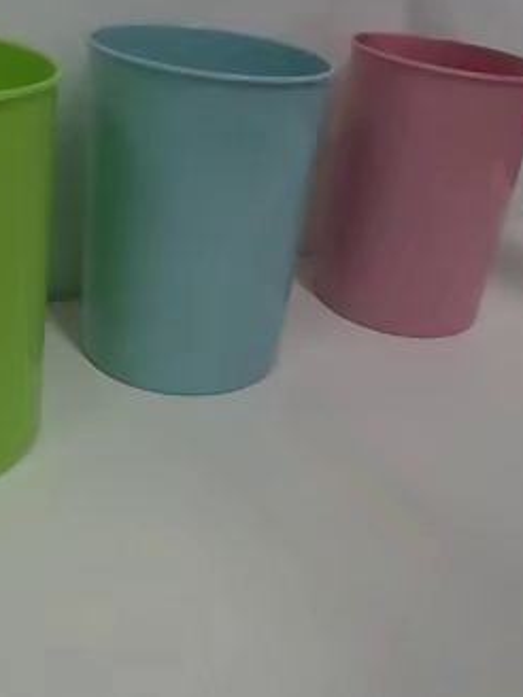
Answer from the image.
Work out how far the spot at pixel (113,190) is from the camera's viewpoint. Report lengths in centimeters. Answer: 48.2 centimeters
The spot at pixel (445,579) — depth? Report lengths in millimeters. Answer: 431 millimeters
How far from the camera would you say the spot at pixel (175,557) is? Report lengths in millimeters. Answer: 422 millimeters
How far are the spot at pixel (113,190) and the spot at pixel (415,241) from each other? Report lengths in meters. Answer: 0.241 meters
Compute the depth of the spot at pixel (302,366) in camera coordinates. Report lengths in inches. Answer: 23.5 inches
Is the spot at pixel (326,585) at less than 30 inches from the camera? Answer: Yes
